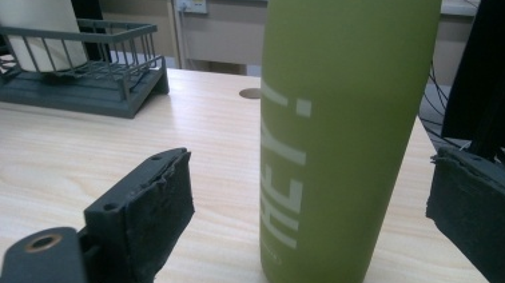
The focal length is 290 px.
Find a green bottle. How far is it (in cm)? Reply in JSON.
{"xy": [350, 31], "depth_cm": 9.2}
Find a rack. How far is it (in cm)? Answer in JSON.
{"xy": [104, 86], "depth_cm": 39.9}
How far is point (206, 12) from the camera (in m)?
1.609
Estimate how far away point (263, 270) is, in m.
0.185
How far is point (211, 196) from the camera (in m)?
0.255
